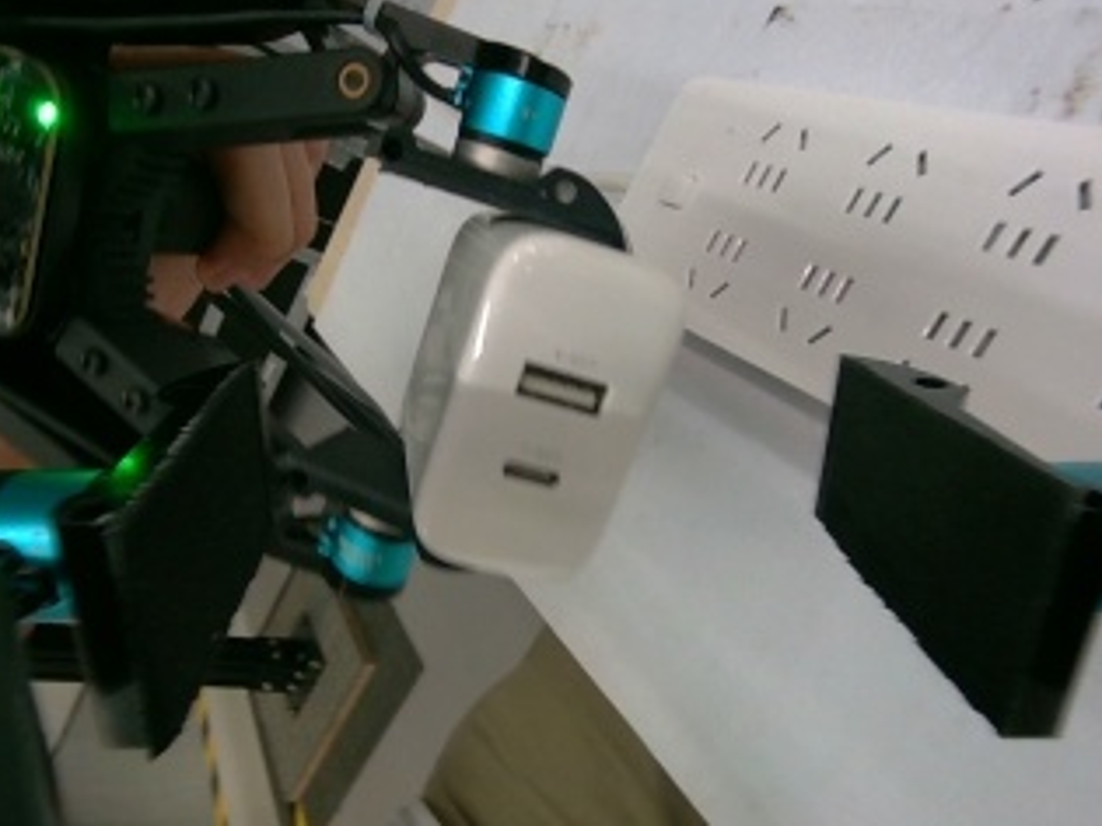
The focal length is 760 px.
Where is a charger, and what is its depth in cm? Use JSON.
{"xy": [557, 316], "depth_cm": 10.2}
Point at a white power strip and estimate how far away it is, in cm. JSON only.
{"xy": [981, 246], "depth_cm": 19.2}
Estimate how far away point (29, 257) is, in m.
0.13
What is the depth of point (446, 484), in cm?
11.3
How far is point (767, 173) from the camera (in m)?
0.25
